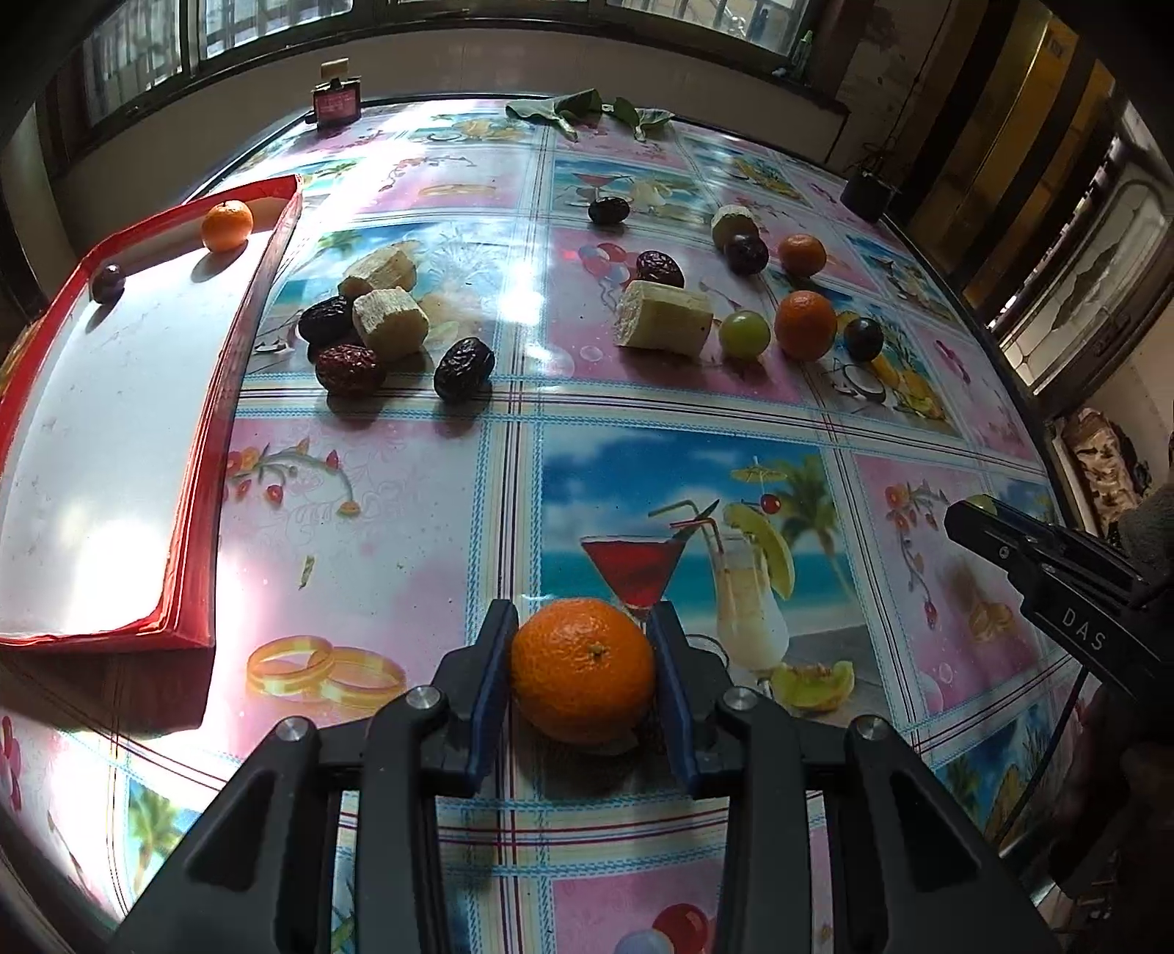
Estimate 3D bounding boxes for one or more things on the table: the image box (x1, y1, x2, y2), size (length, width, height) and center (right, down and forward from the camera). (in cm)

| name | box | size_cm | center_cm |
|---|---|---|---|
| dried red date | [315, 344, 385, 398] | [2.8, 1.6, 1.8] | [-9.0, -3.9, 15.4] |

